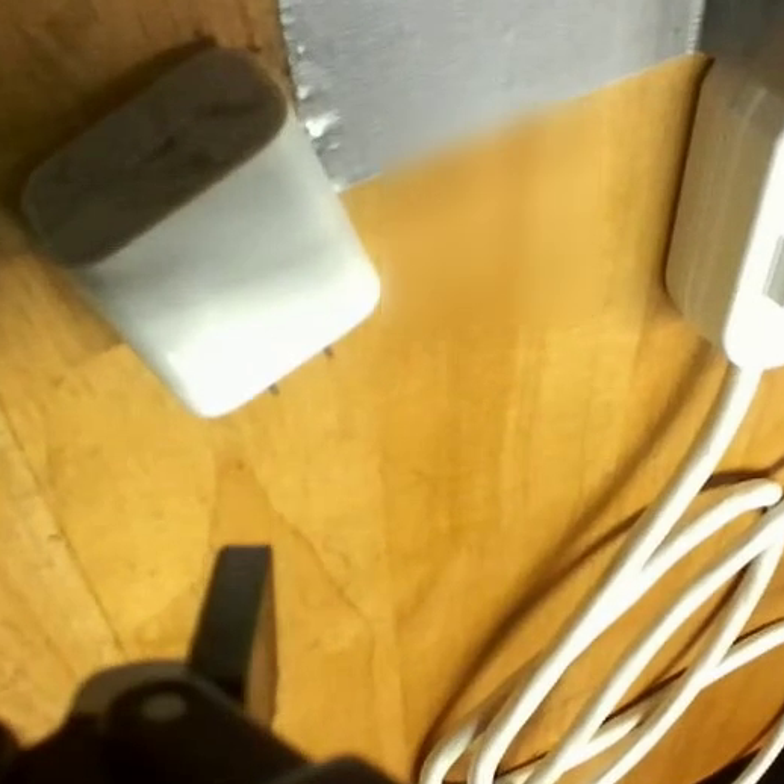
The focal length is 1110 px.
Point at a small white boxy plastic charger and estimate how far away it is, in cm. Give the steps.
Pixel: (186, 212)
Edges: (121, 109), (302, 361)
Size in the image = sqrt((302 - 121)^2 + (361 - 109)^2) = 310 px
Real size ≈ 4.8 cm
Distance = focal length * real size / size in the image = 1110 * 4.8 / 310 = 17.2 cm
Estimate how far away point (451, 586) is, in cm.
33.9
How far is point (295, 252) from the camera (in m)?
0.174
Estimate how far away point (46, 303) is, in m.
0.191
